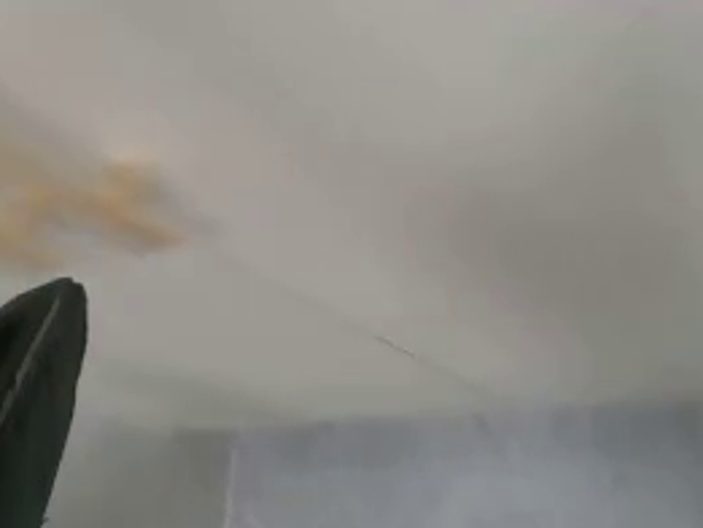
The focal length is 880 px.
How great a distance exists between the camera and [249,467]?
1068 mm

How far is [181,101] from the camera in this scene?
318mm

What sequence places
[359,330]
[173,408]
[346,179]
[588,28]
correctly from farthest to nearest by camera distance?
[173,408], [359,330], [346,179], [588,28]

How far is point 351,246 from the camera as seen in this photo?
420 mm

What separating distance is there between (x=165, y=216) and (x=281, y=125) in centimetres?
10.8

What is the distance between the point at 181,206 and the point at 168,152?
0.158 ft

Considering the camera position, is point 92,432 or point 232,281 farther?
point 92,432

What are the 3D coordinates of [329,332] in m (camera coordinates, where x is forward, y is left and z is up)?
(0.548, 0.013, -0.044)

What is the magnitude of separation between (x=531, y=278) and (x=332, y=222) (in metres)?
0.105

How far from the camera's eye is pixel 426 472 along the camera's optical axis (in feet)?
3.032

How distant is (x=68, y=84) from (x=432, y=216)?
15.6 centimetres

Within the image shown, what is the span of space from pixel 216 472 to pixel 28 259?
2.000ft

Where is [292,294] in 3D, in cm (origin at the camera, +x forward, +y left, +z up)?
(49.3, 3.3, -1.8)

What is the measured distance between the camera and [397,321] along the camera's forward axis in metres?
0.512

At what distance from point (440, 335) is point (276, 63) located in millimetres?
273

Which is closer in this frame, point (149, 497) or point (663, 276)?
point (663, 276)

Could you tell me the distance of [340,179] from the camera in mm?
358

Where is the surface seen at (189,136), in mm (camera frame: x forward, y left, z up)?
(339, 61, 48)

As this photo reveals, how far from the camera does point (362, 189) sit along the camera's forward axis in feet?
1.200

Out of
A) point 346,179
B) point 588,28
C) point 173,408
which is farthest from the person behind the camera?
point 173,408

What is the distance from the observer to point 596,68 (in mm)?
275

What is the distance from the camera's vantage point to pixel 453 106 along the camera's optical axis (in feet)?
0.990
